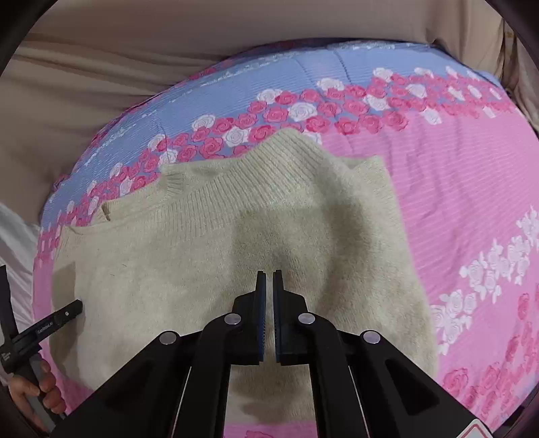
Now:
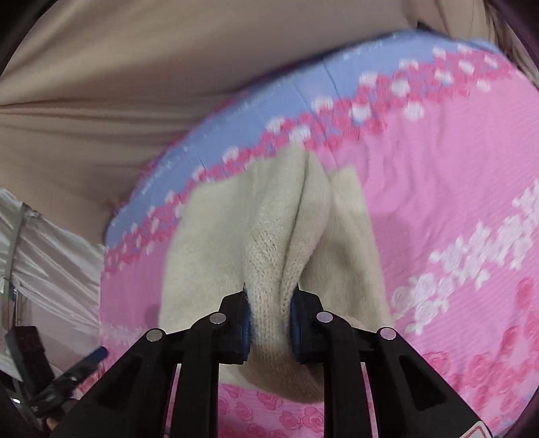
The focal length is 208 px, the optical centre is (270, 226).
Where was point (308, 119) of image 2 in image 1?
[313, 96]
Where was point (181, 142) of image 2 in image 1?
[140, 108]
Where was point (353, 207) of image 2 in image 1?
[389, 205]
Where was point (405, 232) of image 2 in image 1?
[435, 242]
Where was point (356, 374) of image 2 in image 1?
on the gripper
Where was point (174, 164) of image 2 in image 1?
[128, 131]
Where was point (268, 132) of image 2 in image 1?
[259, 103]
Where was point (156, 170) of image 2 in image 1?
[105, 139]
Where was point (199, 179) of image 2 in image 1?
[156, 149]
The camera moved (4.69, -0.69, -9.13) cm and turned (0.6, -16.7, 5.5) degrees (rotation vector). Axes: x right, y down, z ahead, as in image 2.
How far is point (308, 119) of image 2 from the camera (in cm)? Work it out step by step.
Same point in image 1: (313, 96)
Lens distortion: too large to triangulate
Depth by eye ≈ 31.2 cm
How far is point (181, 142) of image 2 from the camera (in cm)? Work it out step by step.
Same point in image 1: (140, 108)
Lens distortion: too large to triangulate
Depth by eye ≈ 56.5 cm
